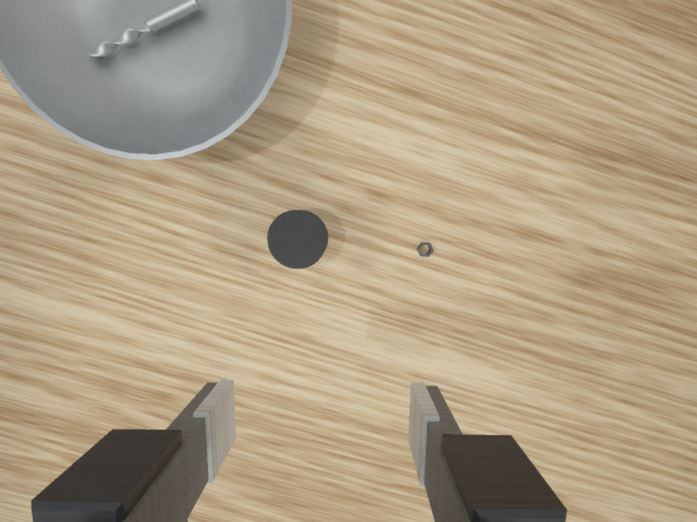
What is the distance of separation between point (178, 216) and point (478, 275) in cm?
21.6

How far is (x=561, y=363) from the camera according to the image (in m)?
0.228

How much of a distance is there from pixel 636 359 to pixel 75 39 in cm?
44.1

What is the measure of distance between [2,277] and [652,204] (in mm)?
462

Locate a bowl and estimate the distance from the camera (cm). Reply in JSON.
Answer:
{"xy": [145, 75], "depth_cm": 19.0}

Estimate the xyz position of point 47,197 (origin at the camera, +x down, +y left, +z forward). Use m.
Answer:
(-0.043, 0.205, 0.204)

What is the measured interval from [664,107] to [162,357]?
1.287 feet

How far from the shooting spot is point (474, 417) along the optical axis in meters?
0.234

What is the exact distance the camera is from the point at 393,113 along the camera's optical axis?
0.199 m

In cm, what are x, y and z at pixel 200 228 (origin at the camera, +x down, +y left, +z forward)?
(-2.2, 10.3, 20.9)

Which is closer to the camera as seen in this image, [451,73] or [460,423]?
[451,73]

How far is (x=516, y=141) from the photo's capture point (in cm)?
20.3

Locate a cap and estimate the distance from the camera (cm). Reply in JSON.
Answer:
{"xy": [297, 238], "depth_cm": 19.2}

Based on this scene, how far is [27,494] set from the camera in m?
0.239

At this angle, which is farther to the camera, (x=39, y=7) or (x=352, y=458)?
(x=352, y=458)

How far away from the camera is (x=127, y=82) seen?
0.190 m

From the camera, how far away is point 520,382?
0.755 ft

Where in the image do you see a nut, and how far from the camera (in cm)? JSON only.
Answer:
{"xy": [429, 251], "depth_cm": 21.0}

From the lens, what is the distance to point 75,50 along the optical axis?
181 millimetres
